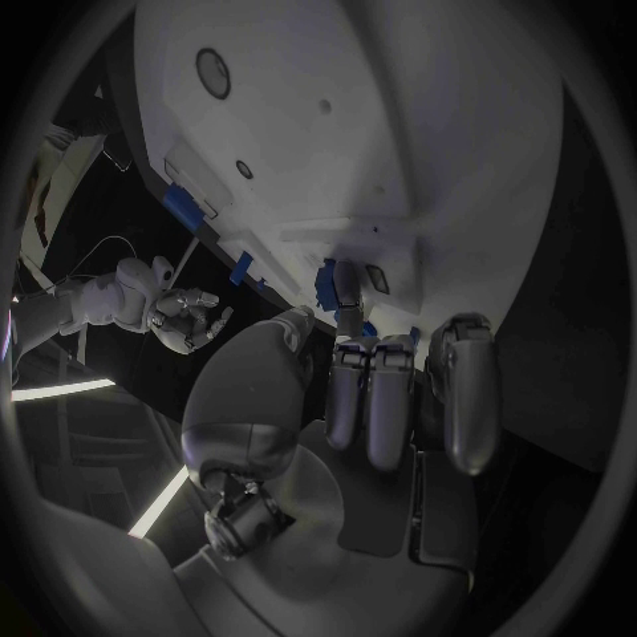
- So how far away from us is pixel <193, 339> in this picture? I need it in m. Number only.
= 0.297
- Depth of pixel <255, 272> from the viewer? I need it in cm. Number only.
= 29.0
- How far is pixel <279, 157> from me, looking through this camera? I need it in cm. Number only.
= 7.1
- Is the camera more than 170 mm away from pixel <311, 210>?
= nope
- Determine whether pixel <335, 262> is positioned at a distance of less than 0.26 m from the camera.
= yep
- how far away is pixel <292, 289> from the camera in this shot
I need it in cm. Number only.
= 25.1
